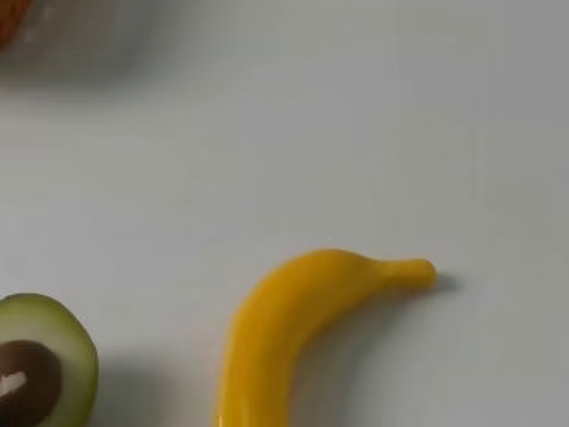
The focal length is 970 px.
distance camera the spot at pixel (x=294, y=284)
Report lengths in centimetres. About 42.5 centimetres.
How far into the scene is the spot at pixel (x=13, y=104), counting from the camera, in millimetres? About 535 millimetres.
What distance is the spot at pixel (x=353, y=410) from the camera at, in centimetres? About 41.7 centimetres.
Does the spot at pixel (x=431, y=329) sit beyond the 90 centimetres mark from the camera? No.
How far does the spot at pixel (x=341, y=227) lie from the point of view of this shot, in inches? About 18.9 inches.
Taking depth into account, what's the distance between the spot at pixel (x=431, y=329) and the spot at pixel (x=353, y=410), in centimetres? About 5.5 centimetres.
